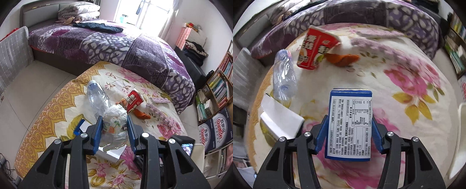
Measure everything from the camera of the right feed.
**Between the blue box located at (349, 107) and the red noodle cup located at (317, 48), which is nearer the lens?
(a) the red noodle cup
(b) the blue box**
(b) the blue box

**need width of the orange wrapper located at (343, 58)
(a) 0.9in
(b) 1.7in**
(a) 0.9in

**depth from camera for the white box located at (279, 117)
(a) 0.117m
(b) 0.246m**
(a) 0.117m

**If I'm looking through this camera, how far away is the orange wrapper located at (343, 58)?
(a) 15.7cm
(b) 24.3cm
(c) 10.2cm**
(a) 15.7cm

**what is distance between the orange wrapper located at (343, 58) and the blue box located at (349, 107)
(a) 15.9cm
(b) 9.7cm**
(b) 9.7cm

